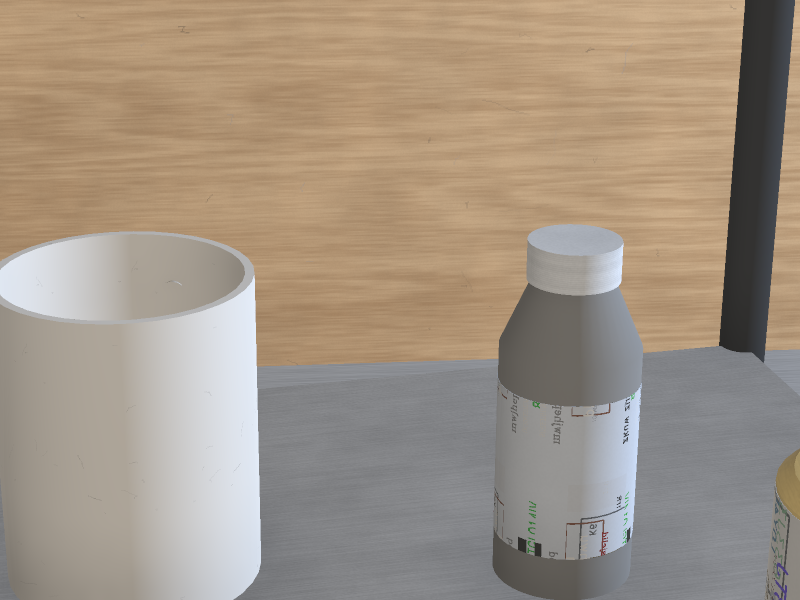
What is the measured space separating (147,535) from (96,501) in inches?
0.76

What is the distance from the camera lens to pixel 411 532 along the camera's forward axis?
25.10 inches

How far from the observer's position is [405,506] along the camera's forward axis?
0.655 metres

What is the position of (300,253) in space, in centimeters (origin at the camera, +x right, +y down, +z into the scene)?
(-6.1, -2.8, 111.8)

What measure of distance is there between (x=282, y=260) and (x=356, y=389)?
37.6 cm

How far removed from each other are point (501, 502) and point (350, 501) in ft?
0.261

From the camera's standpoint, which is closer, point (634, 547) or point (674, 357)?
point (634, 547)

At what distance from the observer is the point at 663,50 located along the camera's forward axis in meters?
1.094

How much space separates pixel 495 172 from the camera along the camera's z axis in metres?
1.111

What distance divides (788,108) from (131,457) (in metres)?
0.663

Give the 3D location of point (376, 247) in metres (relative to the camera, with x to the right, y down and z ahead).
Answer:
(-0.014, -0.032, 1.121)

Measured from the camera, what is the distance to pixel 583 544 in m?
0.588

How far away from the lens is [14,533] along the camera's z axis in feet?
1.918

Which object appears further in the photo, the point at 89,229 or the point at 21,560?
the point at 89,229

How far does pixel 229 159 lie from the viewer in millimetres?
1092

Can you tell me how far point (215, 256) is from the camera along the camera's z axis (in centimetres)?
60.6

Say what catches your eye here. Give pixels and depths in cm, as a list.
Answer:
- mug (129, 419): 55.1 cm

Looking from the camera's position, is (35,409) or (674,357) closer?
(35,409)
